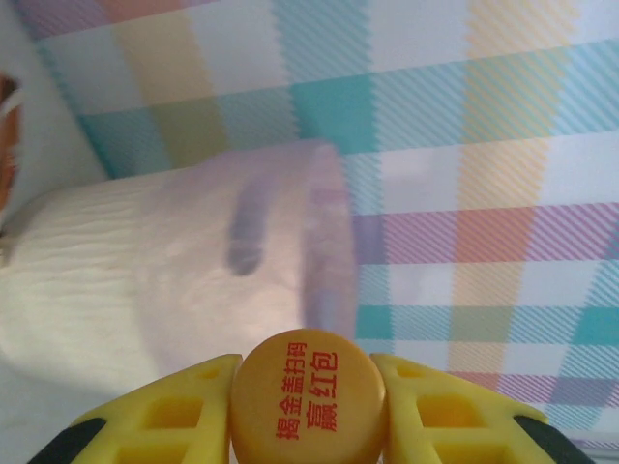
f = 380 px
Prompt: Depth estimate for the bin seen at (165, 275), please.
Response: approx. 10.1 in

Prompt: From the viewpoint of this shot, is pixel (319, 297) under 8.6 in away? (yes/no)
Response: no

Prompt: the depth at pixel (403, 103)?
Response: approx. 15.5 in

